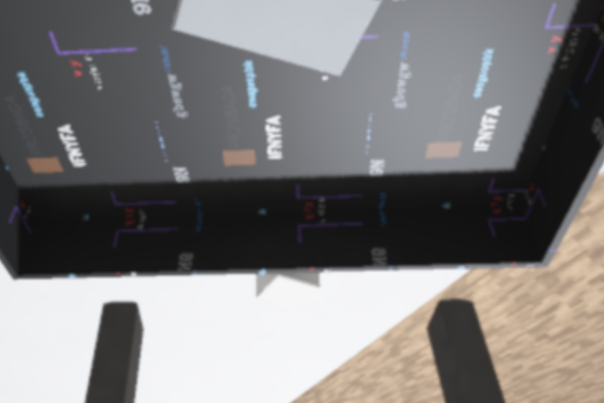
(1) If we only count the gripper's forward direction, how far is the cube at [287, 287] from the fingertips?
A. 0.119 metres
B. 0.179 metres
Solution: A
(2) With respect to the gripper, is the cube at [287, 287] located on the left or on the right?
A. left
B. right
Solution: B
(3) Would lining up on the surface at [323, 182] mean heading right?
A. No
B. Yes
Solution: B
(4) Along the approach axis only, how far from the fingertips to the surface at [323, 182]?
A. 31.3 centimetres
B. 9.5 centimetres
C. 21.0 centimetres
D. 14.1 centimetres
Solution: D
